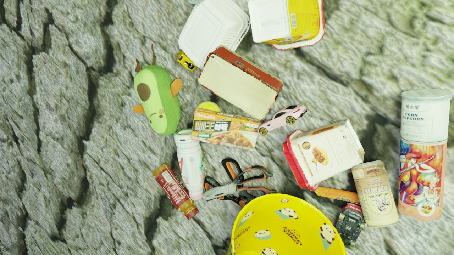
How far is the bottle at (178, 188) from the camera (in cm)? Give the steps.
Opposite edges: (159, 167), (194, 215)
Real span across the view ≈ 17.7 cm
Apparent span = sqrt((194 - 159)^2 + (215 - 167)^2) = 59 px
Focal length ≈ 330 px
Distance = focal length * real span / apparent span = 330 * 17.7 / 59 = 99.0 cm
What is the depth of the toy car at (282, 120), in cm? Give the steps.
Opposite edges: (258, 127), (306, 109)
Real span across the view ≈ 11.1 cm
Apparent span = sqrt((306 - 258)^2 + (127 - 109)^2) = 51 px
Distance = focal length * real span / apparent span = 330 * 11.1 / 51 = 71.8 cm
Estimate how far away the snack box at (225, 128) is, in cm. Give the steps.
Opposite edges: (193, 123), (257, 135)
Real span across the view ≈ 15.5 cm
Apparent span = sqrt((257 - 193)^2 + (135 - 123)^2) = 65 px
Distance = focal length * real span / apparent span = 330 * 15.5 / 65 = 78.7 cm
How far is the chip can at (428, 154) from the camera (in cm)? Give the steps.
Opposite edges: (426, 89), (423, 221)
Real span across the view ≈ 22.4 cm
Apparent span = sqrt((426 - 423)^2 + (221 - 89)^2) = 132 px
Distance = focal length * real span / apparent span = 330 * 22.4 / 132 = 56.0 cm
